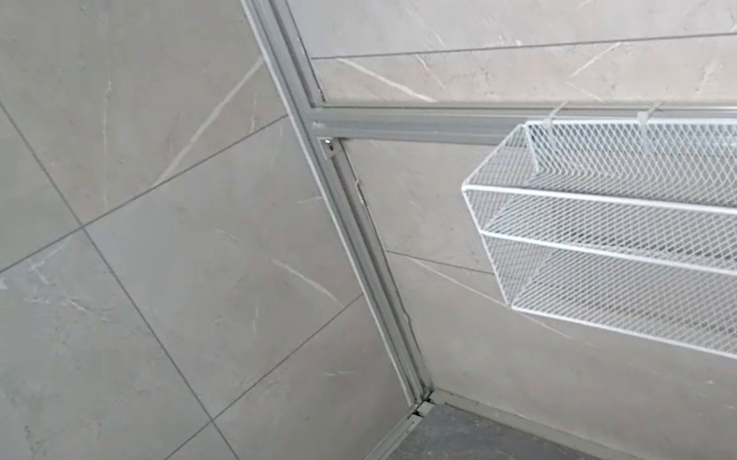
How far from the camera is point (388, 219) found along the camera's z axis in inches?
34.79

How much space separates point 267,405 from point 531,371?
1.151ft

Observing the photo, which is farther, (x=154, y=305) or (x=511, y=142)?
(x=154, y=305)

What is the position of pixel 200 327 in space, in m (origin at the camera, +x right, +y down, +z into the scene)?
(-0.186, 0.113, 0.809)

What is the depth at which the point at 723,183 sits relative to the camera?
463 mm

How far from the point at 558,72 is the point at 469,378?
19.63 inches

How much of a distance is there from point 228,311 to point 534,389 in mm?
400

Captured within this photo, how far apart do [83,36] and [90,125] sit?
76 mm

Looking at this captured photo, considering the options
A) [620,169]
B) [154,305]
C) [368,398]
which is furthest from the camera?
[368,398]

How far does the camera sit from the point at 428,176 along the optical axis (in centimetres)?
77.8

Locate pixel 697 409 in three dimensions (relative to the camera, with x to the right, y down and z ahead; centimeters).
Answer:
(36.2, 18.4, 62.3)

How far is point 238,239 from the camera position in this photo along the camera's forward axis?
0.833 meters

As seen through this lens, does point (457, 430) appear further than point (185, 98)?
Yes

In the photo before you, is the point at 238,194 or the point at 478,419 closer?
the point at 238,194

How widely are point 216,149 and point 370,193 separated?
18.9cm

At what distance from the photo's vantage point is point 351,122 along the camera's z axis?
807 millimetres

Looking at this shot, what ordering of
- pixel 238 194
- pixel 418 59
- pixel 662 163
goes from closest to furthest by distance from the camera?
1. pixel 662 163
2. pixel 418 59
3. pixel 238 194

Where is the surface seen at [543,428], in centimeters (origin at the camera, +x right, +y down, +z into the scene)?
(23.7, 25.5, 81.8)

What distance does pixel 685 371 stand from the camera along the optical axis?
24.13 inches

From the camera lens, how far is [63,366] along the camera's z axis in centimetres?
72.4

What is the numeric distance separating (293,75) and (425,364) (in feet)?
1.421

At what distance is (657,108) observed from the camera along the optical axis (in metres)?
0.496

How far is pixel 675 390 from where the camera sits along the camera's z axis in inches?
25.05
